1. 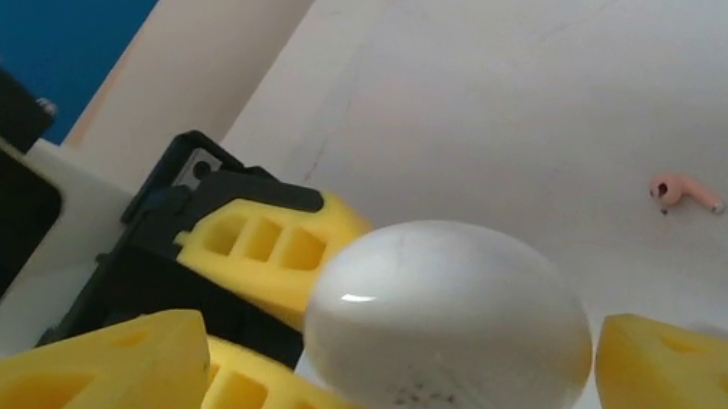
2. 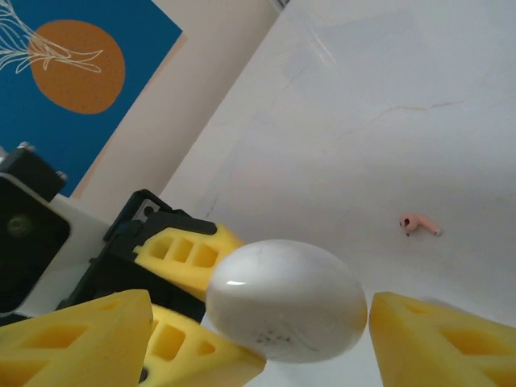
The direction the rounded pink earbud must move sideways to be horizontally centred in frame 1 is left.
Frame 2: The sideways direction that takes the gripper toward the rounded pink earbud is right.
